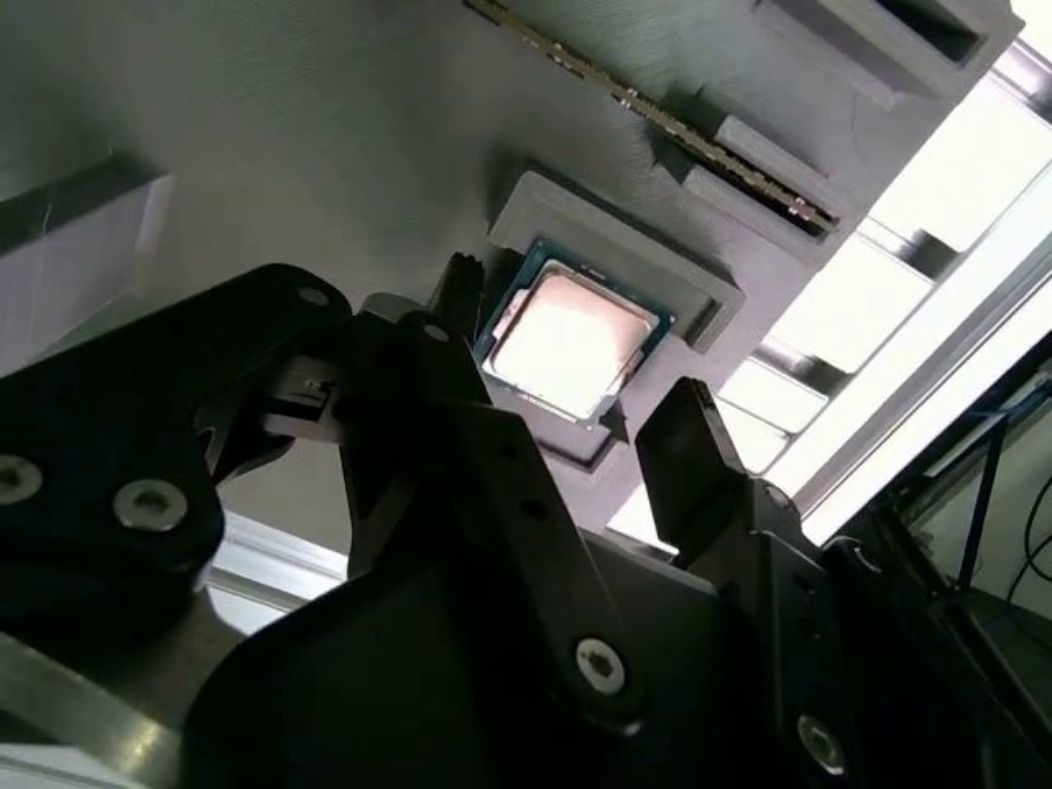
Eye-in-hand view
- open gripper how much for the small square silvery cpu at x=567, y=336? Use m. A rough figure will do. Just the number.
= 0.04
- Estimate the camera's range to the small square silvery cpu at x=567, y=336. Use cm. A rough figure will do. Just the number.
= 15
